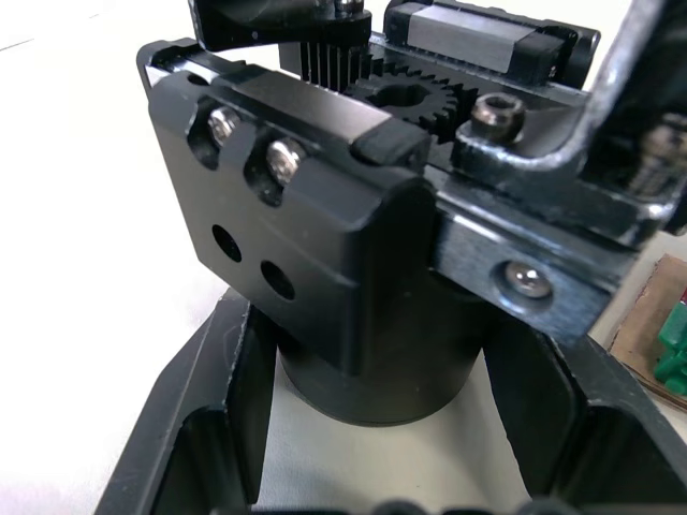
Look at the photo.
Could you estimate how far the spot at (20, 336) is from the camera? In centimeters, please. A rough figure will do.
9 centimetres.

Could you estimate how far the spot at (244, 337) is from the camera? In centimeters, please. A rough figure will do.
6 centimetres.

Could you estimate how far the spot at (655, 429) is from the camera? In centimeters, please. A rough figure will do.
5 centimetres.

